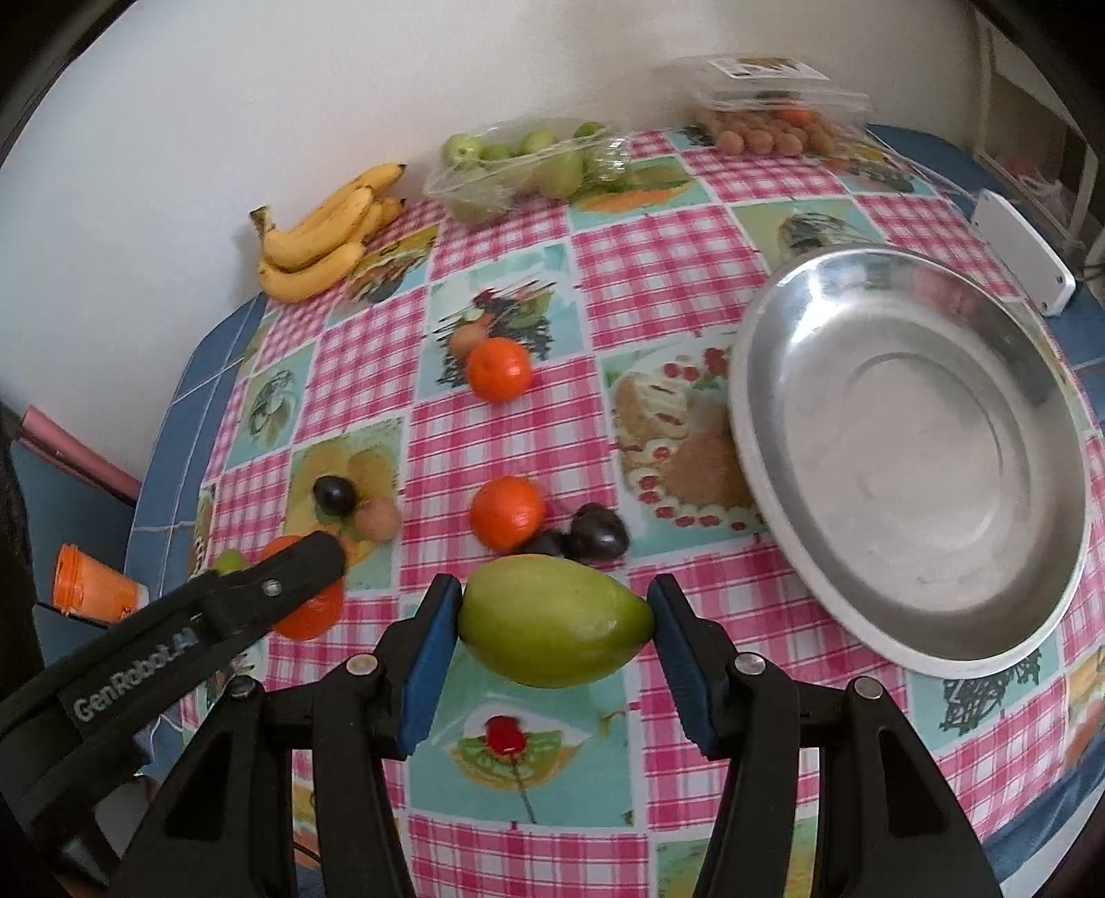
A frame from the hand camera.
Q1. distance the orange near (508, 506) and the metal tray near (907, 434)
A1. roughly 0.206 m

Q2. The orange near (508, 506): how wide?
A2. roughly 0.034 m

